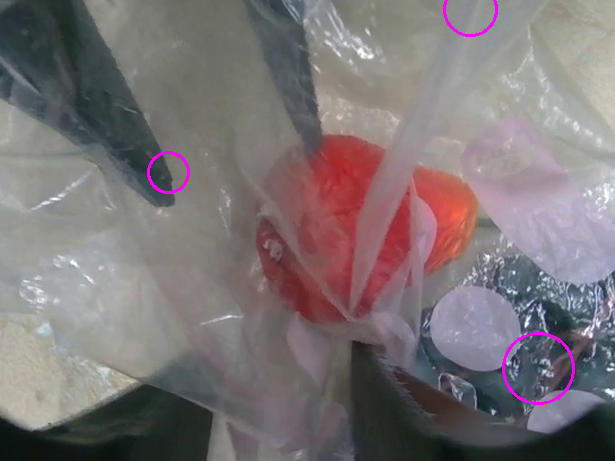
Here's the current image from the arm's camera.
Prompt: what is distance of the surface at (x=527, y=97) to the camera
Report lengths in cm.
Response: Around 18.8 cm

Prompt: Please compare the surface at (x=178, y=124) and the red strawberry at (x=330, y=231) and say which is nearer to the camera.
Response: The red strawberry at (x=330, y=231)

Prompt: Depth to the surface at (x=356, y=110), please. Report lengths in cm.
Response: Around 18.5 cm

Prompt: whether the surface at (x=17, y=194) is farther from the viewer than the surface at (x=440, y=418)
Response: Yes

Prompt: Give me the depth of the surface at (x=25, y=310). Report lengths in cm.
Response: Around 18.6 cm

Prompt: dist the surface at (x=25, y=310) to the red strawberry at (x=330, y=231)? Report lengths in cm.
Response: Around 12.5 cm

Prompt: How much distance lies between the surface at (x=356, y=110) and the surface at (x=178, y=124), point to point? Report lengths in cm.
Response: Around 6.7 cm

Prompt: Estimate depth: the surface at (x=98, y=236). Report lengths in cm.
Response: Around 18.5 cm

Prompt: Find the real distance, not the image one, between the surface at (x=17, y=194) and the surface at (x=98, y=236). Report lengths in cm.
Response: Around 3.6 cm

